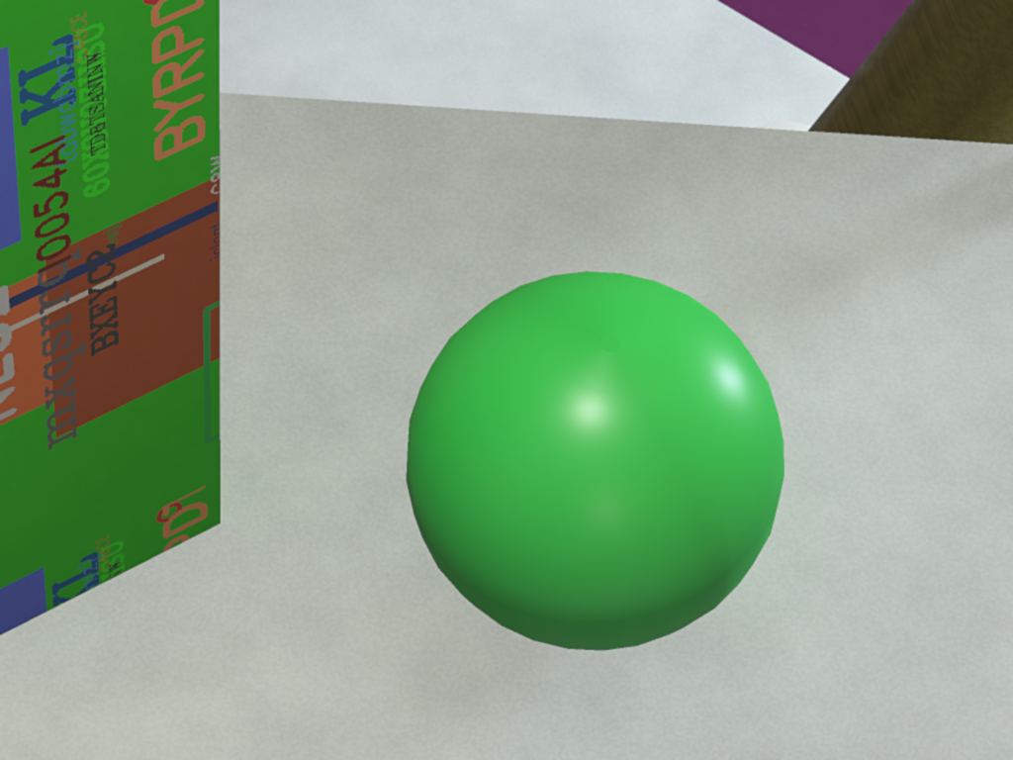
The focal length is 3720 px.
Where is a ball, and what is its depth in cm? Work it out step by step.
Pixel: (595, 460)
Edges: (461, 594), (728, 326)
Apparent size = sqrt((728 - 461)^2 + (594 - 326)^2) = 378 px
True size: about 7.1 cm
Depth = focal length * true size / apparent size = 3720 * 7.1 / 378 = 69.9 cm
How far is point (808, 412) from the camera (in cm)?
77.1
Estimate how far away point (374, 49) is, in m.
1.25
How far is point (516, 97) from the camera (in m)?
1.25
